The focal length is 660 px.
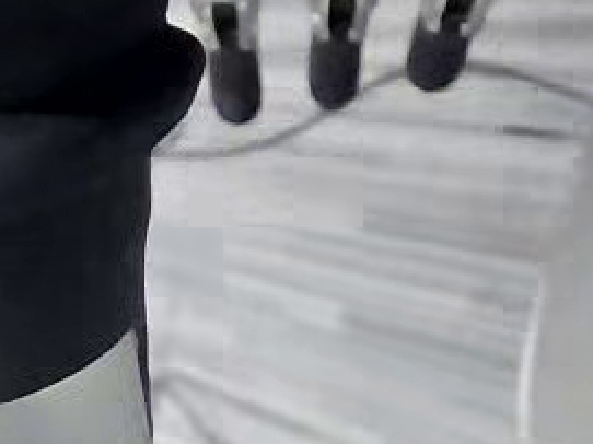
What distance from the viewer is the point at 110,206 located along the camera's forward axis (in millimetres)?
63

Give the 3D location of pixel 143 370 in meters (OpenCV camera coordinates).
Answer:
(-0.020, 0.020, 0.090)

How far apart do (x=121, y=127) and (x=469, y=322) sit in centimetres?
63.7

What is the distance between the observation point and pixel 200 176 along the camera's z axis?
86.5 centimetres

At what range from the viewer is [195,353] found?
856mm

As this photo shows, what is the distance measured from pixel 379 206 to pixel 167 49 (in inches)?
26.20

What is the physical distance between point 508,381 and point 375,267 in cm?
18.3

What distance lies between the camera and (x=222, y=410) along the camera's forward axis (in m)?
0.83

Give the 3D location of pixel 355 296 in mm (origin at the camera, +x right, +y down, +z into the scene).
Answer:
(68, 82, 731)

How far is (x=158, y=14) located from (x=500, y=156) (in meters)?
0.62

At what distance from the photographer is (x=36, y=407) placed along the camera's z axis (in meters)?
0.07

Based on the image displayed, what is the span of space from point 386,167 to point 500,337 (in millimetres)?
217

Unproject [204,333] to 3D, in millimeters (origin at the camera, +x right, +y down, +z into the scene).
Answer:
(-114, 140, 848)

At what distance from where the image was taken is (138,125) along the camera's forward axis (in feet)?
0.20

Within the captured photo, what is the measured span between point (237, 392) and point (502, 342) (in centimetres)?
34.0

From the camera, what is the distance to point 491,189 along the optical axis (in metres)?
0.65

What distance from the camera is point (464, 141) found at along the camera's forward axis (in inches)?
26.22

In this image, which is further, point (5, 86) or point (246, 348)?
point (246, 348)

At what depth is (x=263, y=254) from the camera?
804mm
